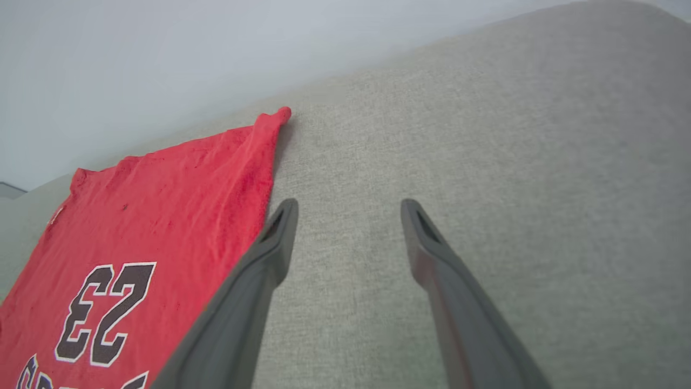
### whether the spot at pixel [56, 18] is farther from the viewer than the spot at pixel [175, 120]
no

### Which is at a greater distance from the camera, the spot at pixel [557, 187] or the spot at pixel [623, 336]?
The spot at pixel [557, 187], it's more distant.

### Which is the more faraway one, the spot at pixel [175, 78] or the spot at pixel [141, 268]?
The spot at pixel [175, 78] is further.

### Quick one: depth of the spot at pixel [151, 178]?
It's roughly 0.304 metres from the lens.

### Please compute the straight-line distance between the spot at pixel [56, 18] and the spot at pixel [141, 268].
~0.409 metres

### Between the spot at pixel [175, 78] and the spot at pixel [175, 120], what's the distance?
About 0.100 metres.

